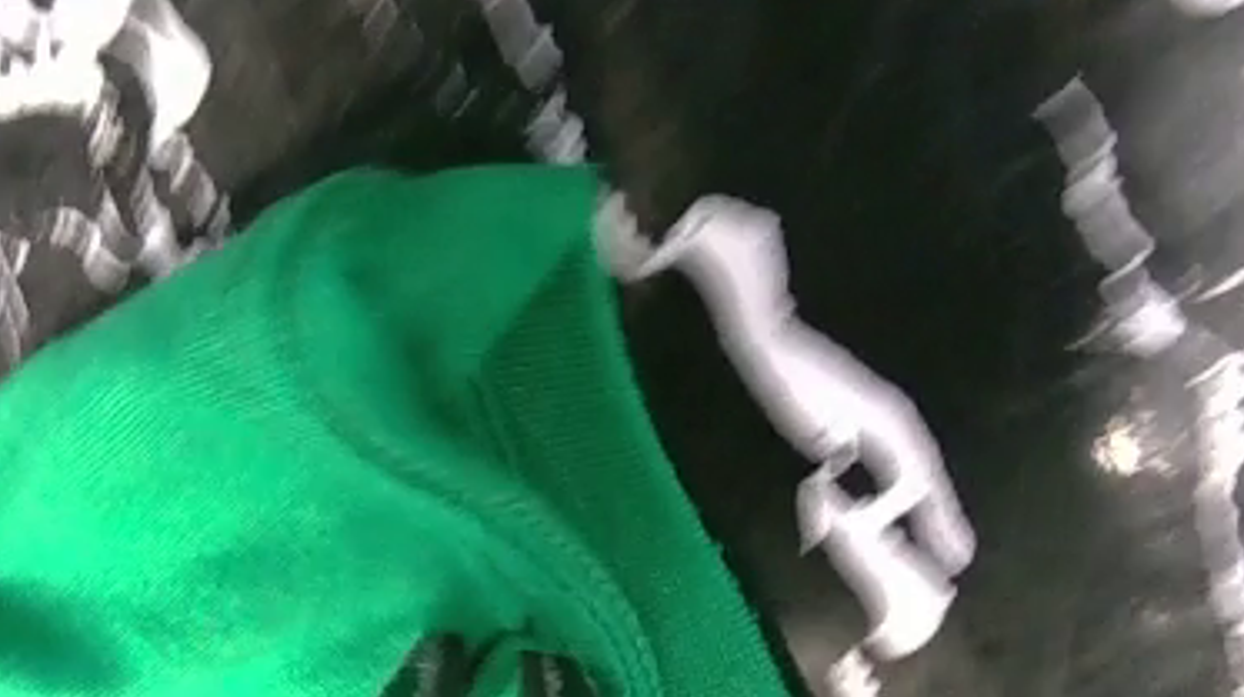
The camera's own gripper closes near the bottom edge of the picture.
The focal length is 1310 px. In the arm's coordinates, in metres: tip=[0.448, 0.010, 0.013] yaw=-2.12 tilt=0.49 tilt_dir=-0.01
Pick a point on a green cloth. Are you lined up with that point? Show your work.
Green cloth: at (58, 638)
Going straight down, the gripper lands at: (488, 674)
Offset right in the picture: about -0.053 m
Offset up in the picture: about -0.001 m
Picture right, in the arm's axes = (cos(yaw), sin(yaw)) = (cos(-2.12), sin(-2.12)) = (-0.522, -0.853)
Picture up, in the arm's axes = (-sin(yaw), cos(yaw)) = (0.853, -0.522)
Move = offset right * picture right + offset up * picture up = -0.053 * (-0.522, -0.853) + (-0.001) * (0.853, -0.522) = (0.027, 0.046) m
Target = tip + move = (0.448, 0.010) + (0.027, 0.046) = (0.475, 0.056) m
Length of the move = sqrt(0.027^2 + 0.046^2) = 0.053 m
Lined up (within 0.02 m)? 0.053 >= 0.02, so no
